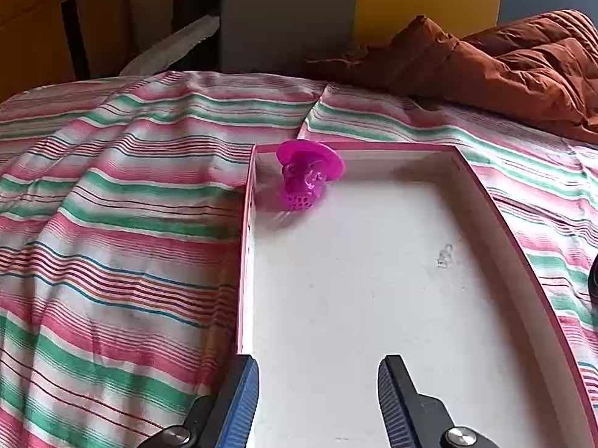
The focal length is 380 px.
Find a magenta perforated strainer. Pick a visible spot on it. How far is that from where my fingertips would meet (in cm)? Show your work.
Where the fingertips would meet: pixel (317, 361), depth ≈ 13.1 cm
Magenta perforated strainer: pixel (310, 163), depth ≈ 28.0 cm
Forward = object depth − fingertip depth = 28.0 − 13.1 = 14.9 cm
Right of the fingertips ≈ -0.5 cm
Down from the fingertips ≈ -11.1 cm
Straight-line distance = √(forward² + right² + down²) = √(14.9² + (-0.5)² + (-11.1)²) = 18.6 cm
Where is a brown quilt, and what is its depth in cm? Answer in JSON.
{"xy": [545, 72], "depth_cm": 44.2}
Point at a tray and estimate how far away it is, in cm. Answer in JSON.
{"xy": [405, 260], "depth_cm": 26.5}
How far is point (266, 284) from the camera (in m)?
0.248
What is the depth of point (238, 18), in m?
0.868
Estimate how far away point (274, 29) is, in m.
0.878
